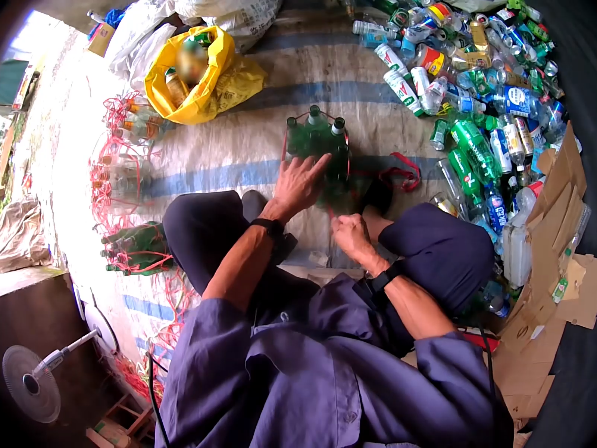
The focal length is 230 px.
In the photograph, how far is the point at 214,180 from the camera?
2.743ft

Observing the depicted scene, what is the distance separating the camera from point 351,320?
1.270ft

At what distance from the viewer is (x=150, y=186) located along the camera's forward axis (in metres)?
0.888

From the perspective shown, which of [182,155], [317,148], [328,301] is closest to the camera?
[328,301]

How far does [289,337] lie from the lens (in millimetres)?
305

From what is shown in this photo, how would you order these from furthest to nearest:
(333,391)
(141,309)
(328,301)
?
(141,309), (328,301), (333,391)

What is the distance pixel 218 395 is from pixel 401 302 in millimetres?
318

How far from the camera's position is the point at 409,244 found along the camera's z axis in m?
0.487

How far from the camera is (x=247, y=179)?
814mm

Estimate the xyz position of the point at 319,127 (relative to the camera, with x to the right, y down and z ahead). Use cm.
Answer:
(5.6, -27.4, 61.2)

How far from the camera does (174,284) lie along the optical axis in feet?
2.994

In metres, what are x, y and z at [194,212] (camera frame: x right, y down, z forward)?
(-0.177, -0.019, 0.362)

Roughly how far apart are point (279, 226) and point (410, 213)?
1.151ft

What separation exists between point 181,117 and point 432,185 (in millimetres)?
908

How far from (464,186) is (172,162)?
115.0cm

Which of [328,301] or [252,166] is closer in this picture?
[328,301]

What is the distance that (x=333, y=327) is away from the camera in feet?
1.248

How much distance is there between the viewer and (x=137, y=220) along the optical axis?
0.924m

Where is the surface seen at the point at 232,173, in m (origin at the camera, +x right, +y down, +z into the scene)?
(-0.246, -0.187, 0.814)

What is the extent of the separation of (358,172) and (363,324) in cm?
56.1

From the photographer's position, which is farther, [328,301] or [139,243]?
[139,243]

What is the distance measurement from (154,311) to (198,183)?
70.3 centimetres
